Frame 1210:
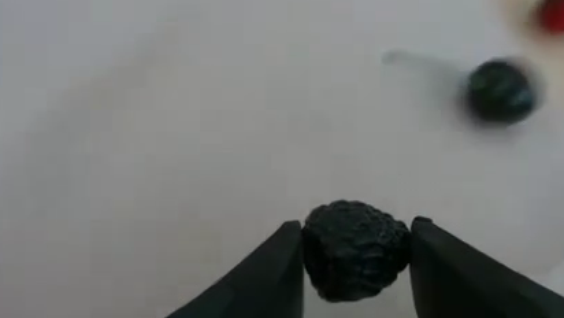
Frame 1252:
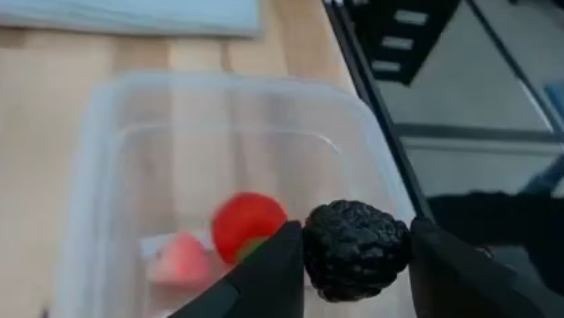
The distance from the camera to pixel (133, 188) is 24.9 cm.
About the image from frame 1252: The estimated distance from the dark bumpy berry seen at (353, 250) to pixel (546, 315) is 4.5 cm.
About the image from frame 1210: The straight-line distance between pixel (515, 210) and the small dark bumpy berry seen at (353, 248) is 8.6 cm.
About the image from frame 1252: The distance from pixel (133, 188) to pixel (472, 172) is 126.4 cm.
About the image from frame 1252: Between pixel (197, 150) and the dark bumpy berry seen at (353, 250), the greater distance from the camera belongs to pixel (197, 150).
